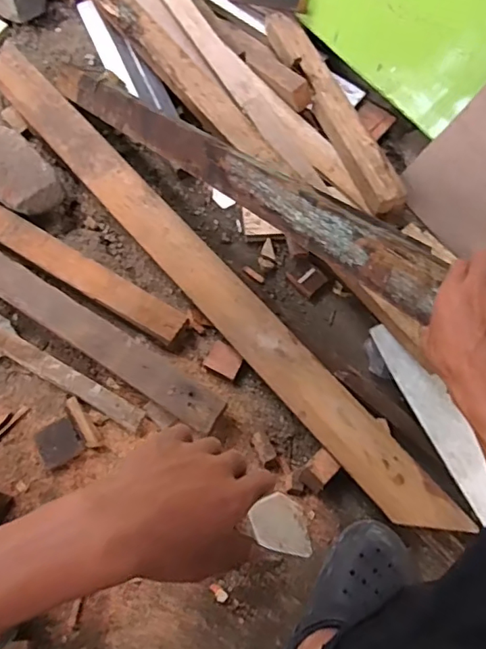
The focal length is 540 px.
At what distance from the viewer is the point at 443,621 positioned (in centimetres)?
41.2

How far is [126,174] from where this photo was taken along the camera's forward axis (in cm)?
99.0

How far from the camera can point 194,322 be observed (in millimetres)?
928

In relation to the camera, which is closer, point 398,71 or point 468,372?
point 468,372

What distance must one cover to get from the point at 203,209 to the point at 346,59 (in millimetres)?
422

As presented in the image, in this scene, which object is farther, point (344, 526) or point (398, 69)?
point (398, 69)

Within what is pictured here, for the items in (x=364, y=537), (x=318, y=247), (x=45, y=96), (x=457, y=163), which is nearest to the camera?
(x=318, y=247)

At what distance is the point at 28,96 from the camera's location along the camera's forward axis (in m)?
1.057

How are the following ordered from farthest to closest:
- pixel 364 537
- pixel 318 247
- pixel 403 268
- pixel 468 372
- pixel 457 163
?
pixel 457 163, pixel 364 537, pixel 318 247, pixel 403 268, pixel 468 372

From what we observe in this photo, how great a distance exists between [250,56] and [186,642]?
1049 millimetres

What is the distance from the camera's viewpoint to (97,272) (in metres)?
0.909

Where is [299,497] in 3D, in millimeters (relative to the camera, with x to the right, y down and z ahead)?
(84, 259, 837)

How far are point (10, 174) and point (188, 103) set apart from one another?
1.144 feet

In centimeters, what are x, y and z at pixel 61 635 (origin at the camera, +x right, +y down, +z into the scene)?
(-24.9, 42.4, 75.8)

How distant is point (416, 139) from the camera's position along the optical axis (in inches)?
42.17

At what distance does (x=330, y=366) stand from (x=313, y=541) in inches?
10.36

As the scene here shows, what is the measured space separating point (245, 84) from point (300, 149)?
0.550ft

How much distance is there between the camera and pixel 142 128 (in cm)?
88.3

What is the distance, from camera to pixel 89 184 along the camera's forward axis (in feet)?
3.275

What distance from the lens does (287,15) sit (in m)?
1.092

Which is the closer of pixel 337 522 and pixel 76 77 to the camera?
pixel 337 522

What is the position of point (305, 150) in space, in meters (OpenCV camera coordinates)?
(0.119, -0.334, 1.024)

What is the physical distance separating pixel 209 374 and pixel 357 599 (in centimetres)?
38.3
